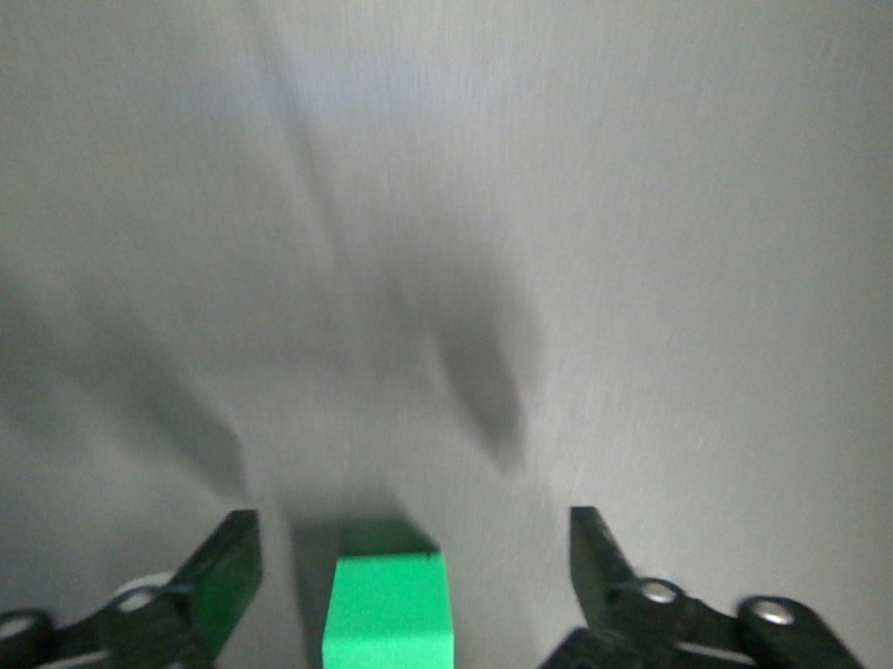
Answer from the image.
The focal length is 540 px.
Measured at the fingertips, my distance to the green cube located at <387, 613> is 2.2 cm.
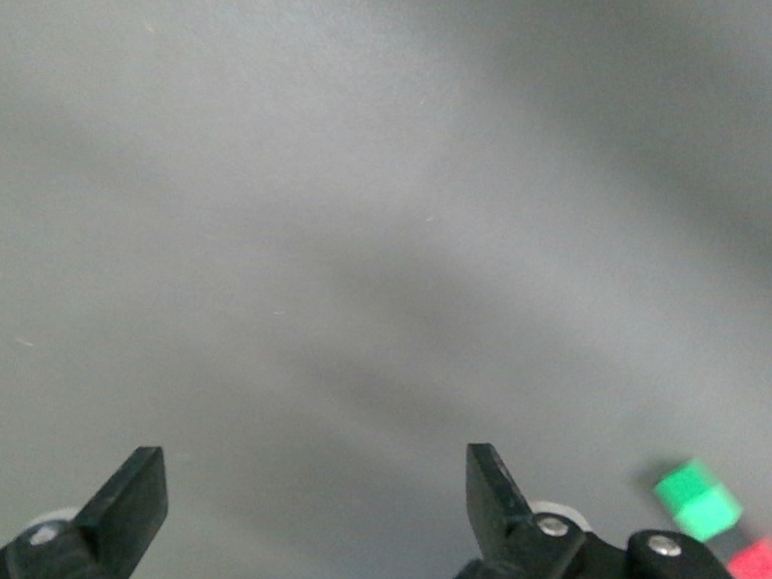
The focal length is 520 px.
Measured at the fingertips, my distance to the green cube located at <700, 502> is 41.9 cm.
